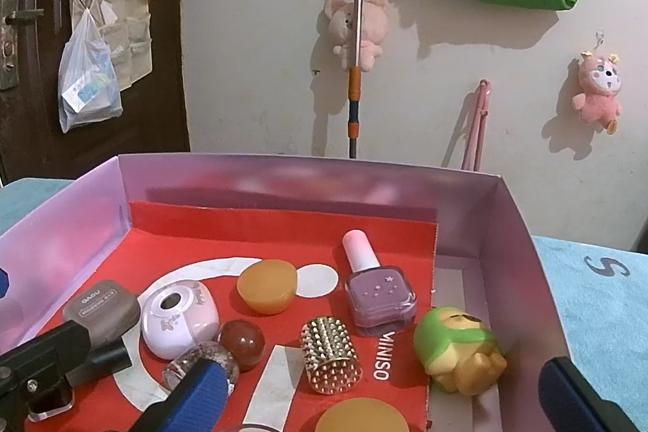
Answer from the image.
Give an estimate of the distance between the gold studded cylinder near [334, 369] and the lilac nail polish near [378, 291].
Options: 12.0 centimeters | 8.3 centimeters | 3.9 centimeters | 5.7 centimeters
5.7 centimeters
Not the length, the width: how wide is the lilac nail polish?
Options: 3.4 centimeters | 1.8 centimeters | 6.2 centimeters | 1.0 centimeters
3.4 centimeters
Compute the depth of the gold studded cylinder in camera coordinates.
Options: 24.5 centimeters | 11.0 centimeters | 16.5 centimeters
16.5 centimeters
